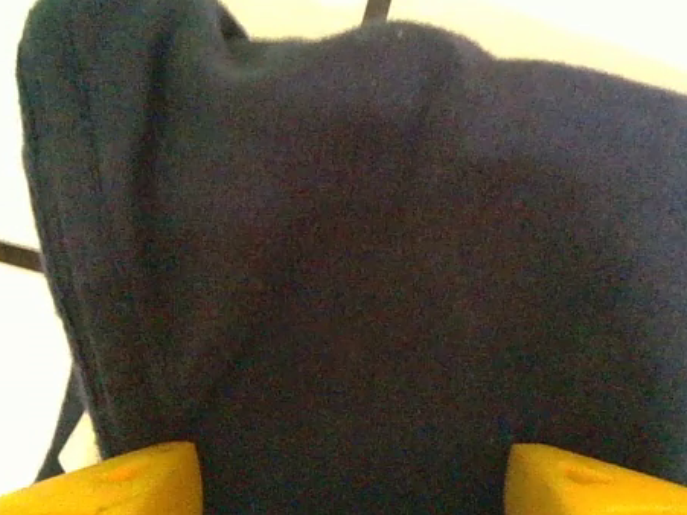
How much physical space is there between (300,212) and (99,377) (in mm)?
39

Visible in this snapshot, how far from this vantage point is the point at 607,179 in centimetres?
9.4

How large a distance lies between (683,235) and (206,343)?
0.253 feet

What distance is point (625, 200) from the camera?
9.5 centimetres

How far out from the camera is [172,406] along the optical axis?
9.2cm

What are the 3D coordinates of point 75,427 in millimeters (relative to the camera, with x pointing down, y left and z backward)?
(29, 45, -102)

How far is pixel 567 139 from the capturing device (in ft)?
0.307

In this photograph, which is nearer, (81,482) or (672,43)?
(81,482)

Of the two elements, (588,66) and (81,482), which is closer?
(81,482)

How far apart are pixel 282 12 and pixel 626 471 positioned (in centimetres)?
8.8

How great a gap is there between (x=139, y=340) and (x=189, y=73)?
4.0 centimetres

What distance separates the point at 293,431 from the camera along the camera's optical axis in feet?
0.309

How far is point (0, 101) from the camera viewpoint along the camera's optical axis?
102mm

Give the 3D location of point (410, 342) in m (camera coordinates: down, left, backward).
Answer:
(0.013, -0.010, -0.094)

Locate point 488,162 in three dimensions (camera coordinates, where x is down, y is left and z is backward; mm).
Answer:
(-15, -22, -92)

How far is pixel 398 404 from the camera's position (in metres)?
0.094

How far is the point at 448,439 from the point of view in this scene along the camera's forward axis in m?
0.094

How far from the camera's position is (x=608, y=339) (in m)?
0.095
